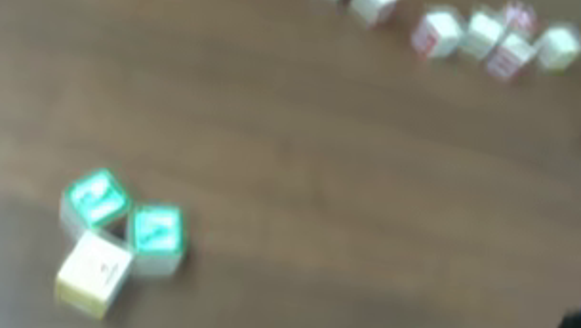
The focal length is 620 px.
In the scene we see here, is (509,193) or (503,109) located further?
(503,109)

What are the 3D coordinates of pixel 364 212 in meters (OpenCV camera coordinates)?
(0.053, 0.034, 0.452)

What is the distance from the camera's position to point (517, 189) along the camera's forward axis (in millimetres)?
516

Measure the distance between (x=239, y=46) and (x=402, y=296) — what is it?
232mm

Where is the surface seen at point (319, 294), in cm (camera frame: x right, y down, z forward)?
(1.8, 8.3, 40.4)

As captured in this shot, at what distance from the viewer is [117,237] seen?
1.211 ft

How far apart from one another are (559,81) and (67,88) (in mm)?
470

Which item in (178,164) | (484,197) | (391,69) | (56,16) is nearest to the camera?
(178,164)

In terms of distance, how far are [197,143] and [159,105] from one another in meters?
0.041

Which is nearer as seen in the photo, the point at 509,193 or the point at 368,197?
the point at 368,197

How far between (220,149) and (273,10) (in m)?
0.164

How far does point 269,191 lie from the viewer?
43.3 centimetres

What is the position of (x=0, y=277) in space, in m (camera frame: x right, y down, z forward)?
(-0.160, 0.062, 0.343)

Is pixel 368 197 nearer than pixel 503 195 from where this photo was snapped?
Yes

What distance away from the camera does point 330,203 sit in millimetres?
446

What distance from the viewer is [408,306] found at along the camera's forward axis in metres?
0.421

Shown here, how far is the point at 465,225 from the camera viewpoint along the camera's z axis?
1.563ft

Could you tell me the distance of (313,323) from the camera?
39.1 cm

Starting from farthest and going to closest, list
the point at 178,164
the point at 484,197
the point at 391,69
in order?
the point at 391,69, the point at 484,197, the point at 178,164

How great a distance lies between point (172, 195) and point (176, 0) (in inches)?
7.29

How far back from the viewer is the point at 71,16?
1.513 feet

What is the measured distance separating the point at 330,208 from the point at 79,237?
17.2 cm

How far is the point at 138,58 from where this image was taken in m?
0.460
